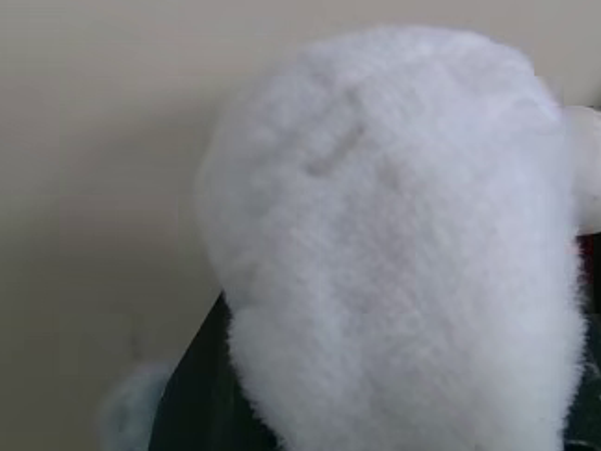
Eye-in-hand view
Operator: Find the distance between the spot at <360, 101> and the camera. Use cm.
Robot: Around 6.6 centimeters.
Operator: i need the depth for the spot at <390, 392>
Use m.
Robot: It's 0.060 meters away.
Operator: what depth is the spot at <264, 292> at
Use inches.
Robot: I'd estimate 2.5 inches.
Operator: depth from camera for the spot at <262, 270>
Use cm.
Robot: Somewhere near 6.4 centimeters.
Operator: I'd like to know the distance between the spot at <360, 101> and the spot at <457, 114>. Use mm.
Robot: approx 9 millimeters
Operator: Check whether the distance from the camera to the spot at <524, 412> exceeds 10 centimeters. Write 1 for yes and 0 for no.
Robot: 0
